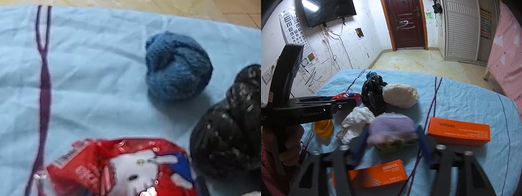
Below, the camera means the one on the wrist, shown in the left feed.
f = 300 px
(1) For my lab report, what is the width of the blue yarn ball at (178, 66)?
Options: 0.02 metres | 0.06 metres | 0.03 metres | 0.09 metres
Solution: 0.03 metres
